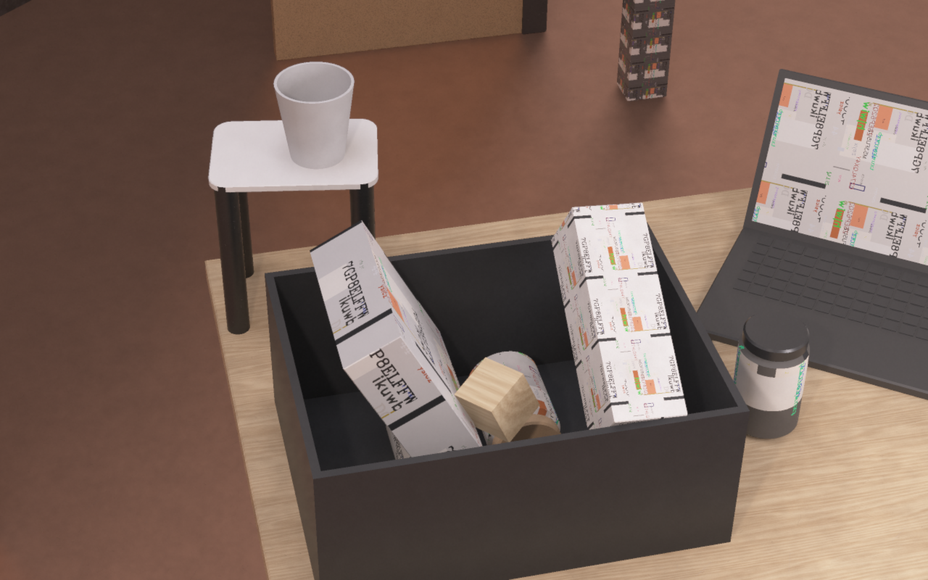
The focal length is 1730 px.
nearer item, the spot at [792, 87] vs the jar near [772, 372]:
the jar near [772, 372]
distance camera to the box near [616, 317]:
5.2 ft
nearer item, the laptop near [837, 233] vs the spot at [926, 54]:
the laptop near [837, 233]
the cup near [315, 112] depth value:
5.8 ft
